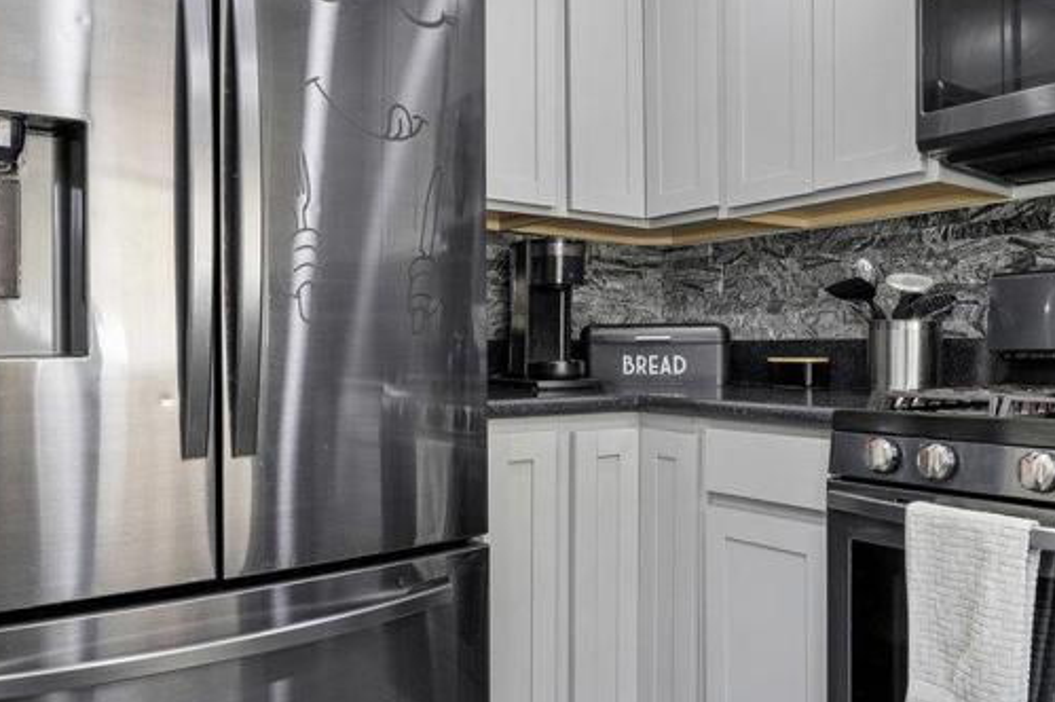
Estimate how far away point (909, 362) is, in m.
1.934
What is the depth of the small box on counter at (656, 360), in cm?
235.7
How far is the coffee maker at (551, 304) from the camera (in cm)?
237.1
